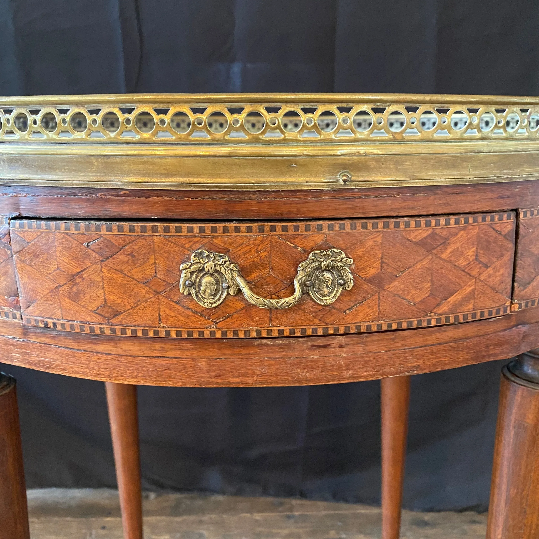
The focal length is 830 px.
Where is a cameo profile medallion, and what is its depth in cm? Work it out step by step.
Location: (208, 288)
Edges: (200, 269), (217, 305)
Size in pixels = sqrt((217 - 200)^2 + (305 - 269)^2) = 40 px
Actual size: about 2.4 cm
Distance = focal length * actual size / size in pixels = 830 * 2.4 / 40 = 49.8 cm
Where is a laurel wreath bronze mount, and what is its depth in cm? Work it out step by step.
Location: (229, 279)
Edges: (179, 281), (352, 278)
Size in pixels = sqrt((352 - 179)^2 + (281 - 278)^2) = 173 px
Actual size: about 10.3 cm
Distance = focal length * actual size / size in pixels = 830 * 10.3 / 173 = 49.4 cm
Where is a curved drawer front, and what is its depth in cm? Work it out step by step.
Location: (263, 272)
Edges: (18, 280), (512, 269)
Size in pixels = sqrt((512 - 18)^2 + (280 - 269)^2) = 494 px
Actual size: about 30.0 cm
Distance = focal length * actual size / size in pixels = 830 * 30.0 / 494 = 50.4 cm
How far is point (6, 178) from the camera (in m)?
0.501
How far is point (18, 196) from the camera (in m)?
0.503
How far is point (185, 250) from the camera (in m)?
0.490
